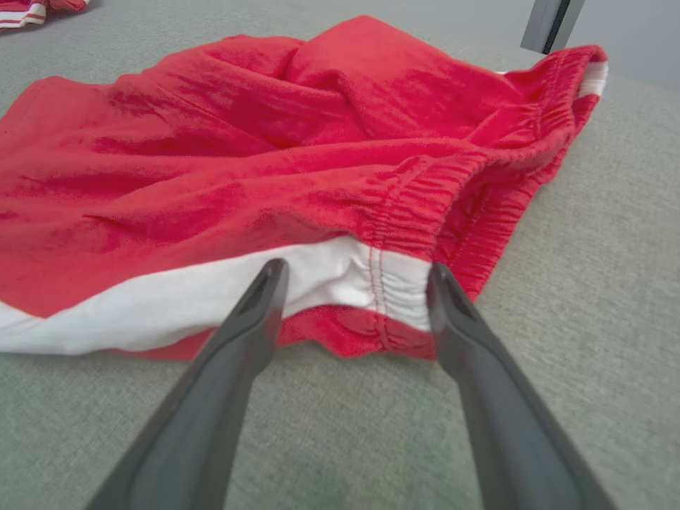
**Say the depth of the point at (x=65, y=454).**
11.1 cm or so.

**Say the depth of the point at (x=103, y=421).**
11.6 cm or so.

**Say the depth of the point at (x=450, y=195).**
10.3 cm or so.

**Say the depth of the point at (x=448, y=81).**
16.0 cm or so.

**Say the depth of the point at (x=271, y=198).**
12.4 cm or so.

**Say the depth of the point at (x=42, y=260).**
14.7 cm or so.

